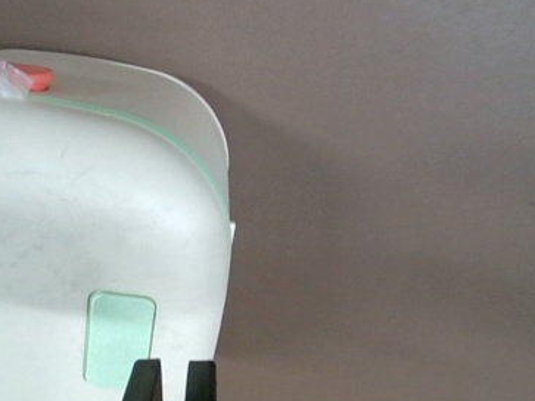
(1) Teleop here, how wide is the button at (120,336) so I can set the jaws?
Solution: 25 mm
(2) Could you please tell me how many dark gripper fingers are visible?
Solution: Two gripper fingers.
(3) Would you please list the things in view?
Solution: White container-like object with green details, small red-orange piece, clear plastic-like material, dark gripper tips, brownish surface.
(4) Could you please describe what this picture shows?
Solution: A rounded white object with a pale green rectangle and green trim sits at the left against a plain brownish surface, with a small red-orange piece near its top and two dark gripper tips at the bottom edge.
